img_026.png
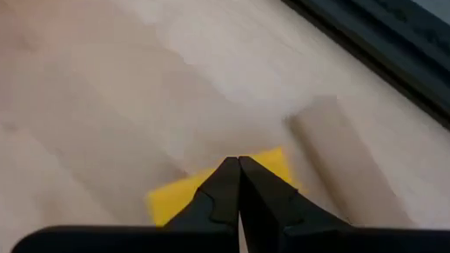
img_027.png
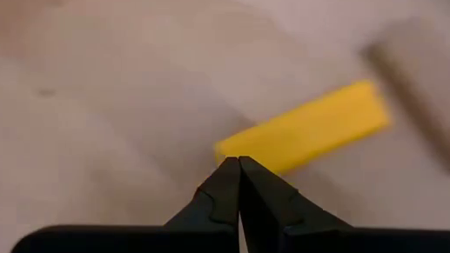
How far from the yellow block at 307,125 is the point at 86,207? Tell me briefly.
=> Best guess: 12.0 cm.
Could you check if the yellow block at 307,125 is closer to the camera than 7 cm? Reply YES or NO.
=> NO.
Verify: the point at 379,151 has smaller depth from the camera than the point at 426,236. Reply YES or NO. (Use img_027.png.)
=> NO.
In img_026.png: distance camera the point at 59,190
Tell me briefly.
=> Maybe 16.3 cm.
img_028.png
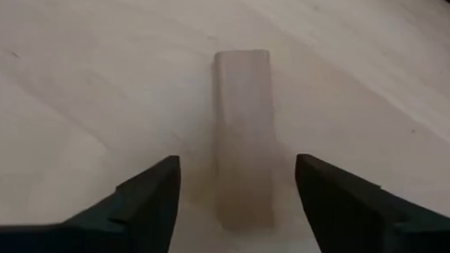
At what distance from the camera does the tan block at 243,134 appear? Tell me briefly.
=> Maybe 13.6 cm.
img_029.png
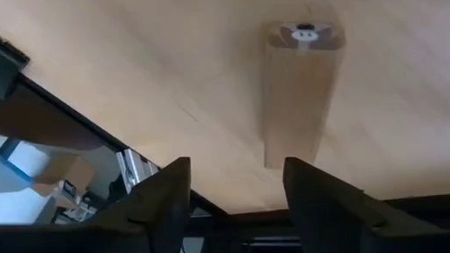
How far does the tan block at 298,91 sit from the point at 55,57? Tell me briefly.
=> Close to 12.0 cm.
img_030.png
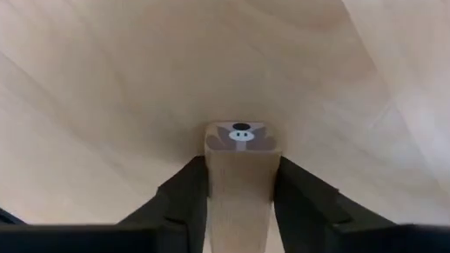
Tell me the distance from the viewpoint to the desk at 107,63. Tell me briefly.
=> About 8.1 cm.
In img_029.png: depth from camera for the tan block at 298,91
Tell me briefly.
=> Roughly 10.9 cm from the viewpoint.
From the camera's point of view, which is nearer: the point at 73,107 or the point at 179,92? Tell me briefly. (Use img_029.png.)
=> Looks like the point at 179,92.
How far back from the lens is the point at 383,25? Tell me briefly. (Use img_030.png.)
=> I'd say 7.1 cm.
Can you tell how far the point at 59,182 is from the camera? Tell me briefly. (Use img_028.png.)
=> 12.7 cm, roughly.
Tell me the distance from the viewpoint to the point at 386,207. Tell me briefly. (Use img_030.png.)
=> Somewhere near 11.1 cm.
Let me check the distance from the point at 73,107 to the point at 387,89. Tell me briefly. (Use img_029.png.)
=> Just about 16.8 cm.
